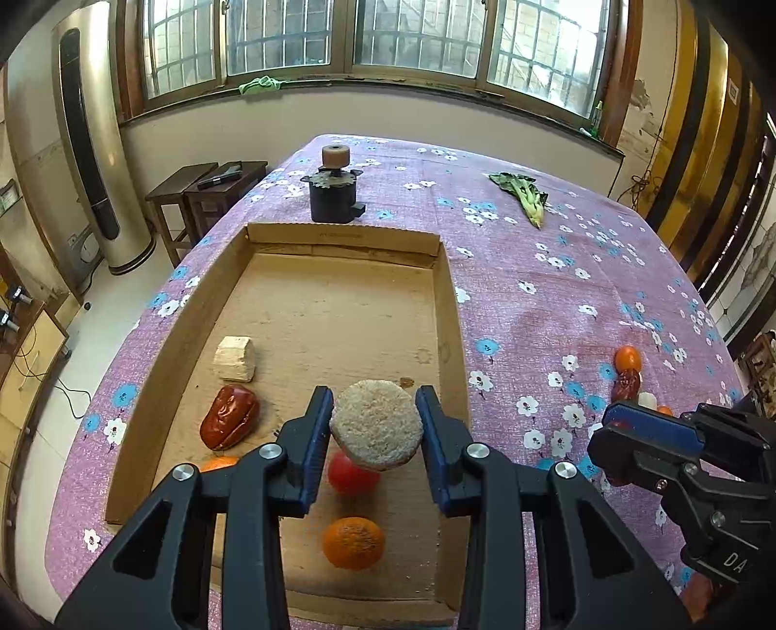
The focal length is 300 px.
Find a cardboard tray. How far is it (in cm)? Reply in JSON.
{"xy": [301, 310], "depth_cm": 25.3}
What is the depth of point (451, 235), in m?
0.347
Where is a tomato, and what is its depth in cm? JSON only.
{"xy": [351, 477], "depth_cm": 14.3}
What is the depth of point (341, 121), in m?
1.097
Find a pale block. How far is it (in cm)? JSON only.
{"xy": [235, 358], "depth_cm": 18.3}
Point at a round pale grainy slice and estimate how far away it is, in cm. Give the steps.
Position in the image: (376, 427)
Edge pixels: (336, 441), (415, 408)
Span in pixels = √((415 − 336)² + (441 − 408)²) = 86 px
Physical span ≈ 2.9 cm
Distance = focal length × physical span / span in pixels = 300 × 2.9 / 86 = 10.1 cm
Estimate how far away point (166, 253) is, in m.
1.492
